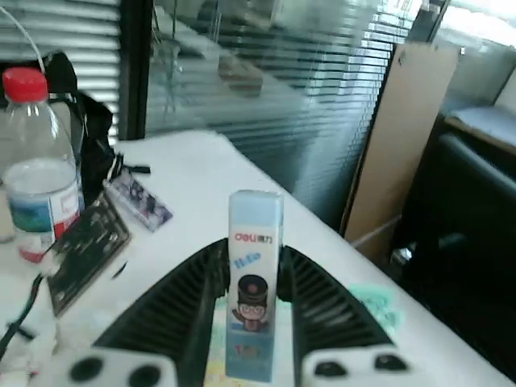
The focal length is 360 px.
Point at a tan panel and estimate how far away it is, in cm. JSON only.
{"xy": [408, 137], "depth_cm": 121.3}
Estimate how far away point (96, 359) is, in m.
0.07
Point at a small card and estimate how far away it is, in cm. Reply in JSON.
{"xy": [137, 201], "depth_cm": 52.1}
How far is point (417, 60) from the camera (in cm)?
103.0
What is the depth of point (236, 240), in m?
0.13
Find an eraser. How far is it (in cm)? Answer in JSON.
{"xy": [254, 218], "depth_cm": 12.5}
